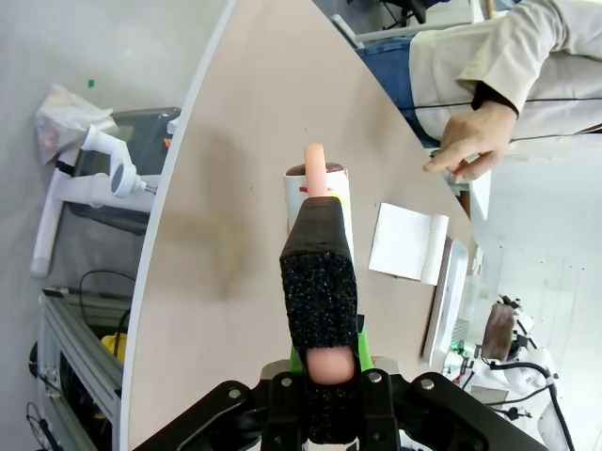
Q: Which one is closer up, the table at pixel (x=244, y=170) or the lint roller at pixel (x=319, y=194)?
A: lint roller
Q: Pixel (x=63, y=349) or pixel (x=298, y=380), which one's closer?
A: pixel (x=298, y=380)
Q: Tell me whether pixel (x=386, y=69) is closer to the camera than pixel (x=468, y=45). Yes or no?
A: no
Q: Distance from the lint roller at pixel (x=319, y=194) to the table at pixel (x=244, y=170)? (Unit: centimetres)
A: 14.4
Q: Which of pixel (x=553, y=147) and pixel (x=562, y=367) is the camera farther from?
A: pixel (x=562, y=367)
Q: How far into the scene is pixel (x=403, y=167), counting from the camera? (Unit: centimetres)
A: 56.2
